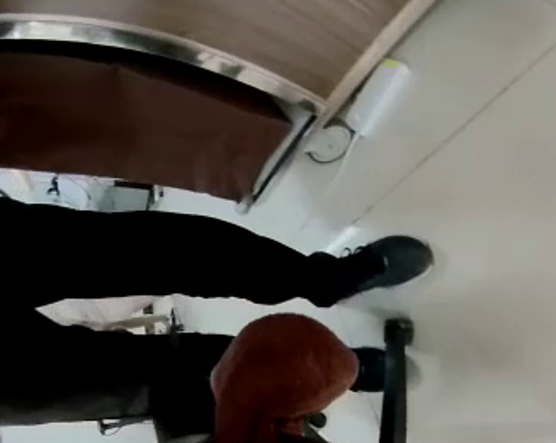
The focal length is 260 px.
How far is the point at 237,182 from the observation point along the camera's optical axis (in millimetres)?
685

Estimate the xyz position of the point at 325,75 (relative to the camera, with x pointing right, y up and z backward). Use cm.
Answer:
(8.9, 27.4, -48.3)

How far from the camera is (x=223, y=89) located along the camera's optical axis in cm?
53.2

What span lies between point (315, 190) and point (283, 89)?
1.244 feet

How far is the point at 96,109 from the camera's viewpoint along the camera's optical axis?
41.4 cm

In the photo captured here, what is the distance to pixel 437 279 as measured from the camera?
50.1 centimetres

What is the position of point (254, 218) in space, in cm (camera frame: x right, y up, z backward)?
(-9.6, 1.6, -107.0)

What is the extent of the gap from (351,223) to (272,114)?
0.33m

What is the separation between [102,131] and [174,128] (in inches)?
5.50

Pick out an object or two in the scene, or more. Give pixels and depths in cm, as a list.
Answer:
- orange-red cloth [278,367]: 8.8 cm

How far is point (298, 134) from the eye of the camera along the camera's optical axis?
606mm

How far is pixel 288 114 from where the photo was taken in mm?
619

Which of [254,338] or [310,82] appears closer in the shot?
[254,338]

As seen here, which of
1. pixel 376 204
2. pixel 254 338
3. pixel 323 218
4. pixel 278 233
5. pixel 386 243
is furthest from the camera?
pixel 278 233

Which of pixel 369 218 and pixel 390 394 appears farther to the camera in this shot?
pixel 369 218

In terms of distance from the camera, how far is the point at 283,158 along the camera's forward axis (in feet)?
2.11

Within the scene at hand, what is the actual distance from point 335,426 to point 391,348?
1.372 ft

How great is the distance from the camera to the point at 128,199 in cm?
302.9
